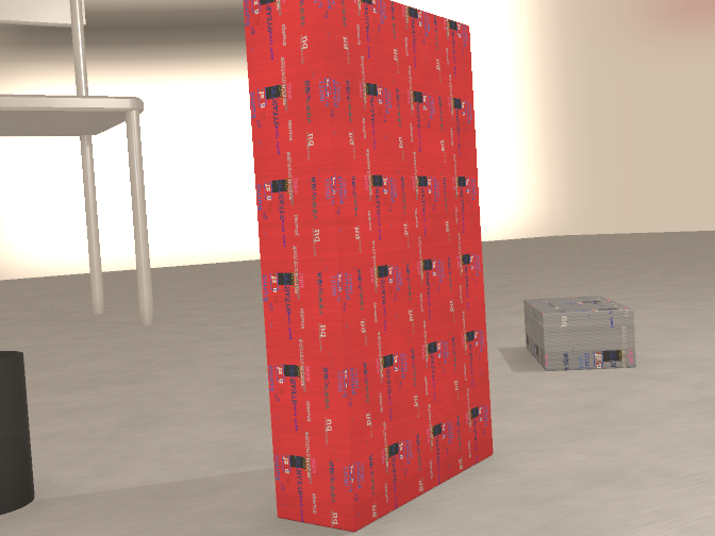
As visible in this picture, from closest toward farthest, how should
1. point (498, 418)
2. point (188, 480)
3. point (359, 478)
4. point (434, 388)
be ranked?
1. point (359, 478)
2. point (434, 388)
3. point (188, 480)
4. point (498, 418)

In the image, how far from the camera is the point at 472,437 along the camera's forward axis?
0.617 m

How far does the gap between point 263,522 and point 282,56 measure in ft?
0.899

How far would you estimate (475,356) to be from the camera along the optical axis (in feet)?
2.042

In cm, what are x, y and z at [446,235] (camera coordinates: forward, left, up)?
(59.2, -6.0, 2.2)

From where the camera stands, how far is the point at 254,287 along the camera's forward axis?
272.7 cm

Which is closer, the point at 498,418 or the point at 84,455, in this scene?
the point at 84,455

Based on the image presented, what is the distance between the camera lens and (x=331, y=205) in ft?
1.597

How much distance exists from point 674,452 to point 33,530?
0.433 meters

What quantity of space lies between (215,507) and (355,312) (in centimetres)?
16.4

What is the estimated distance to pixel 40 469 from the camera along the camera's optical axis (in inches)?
26.33

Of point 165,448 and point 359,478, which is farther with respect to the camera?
point 165,448

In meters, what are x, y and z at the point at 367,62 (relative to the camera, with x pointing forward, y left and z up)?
(0.517, -0.006, 0.122)

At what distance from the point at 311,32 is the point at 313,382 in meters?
0.198

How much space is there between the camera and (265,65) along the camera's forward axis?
506mm

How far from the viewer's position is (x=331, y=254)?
0.489 metres

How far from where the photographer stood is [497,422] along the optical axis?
743mm
